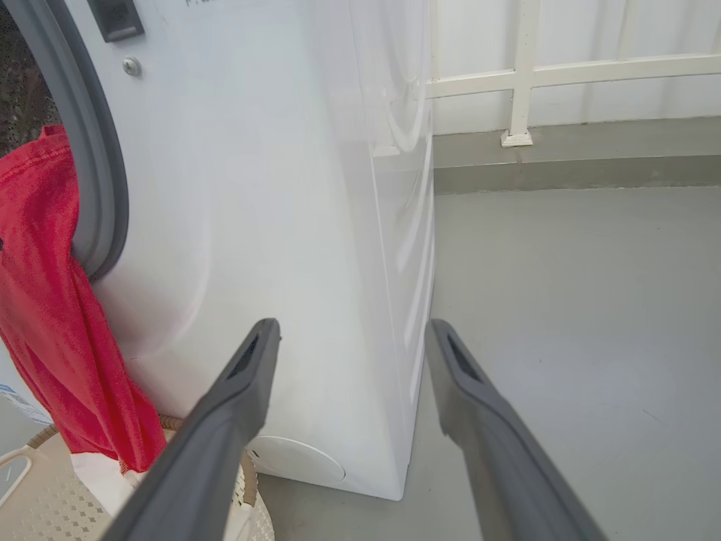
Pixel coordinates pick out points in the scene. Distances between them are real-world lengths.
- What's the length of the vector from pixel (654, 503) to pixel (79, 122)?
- 60.8 centimeters
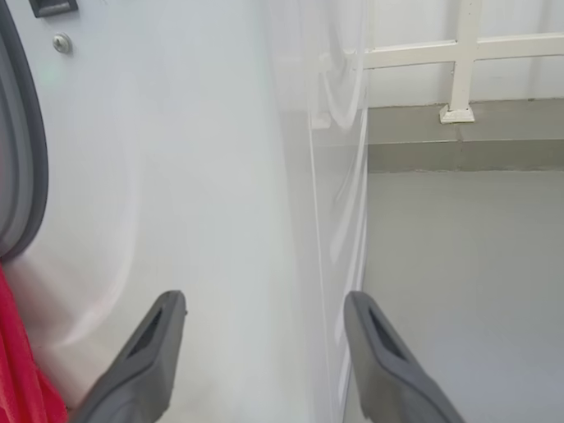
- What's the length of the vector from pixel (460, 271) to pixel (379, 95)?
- 61.2 centimeters
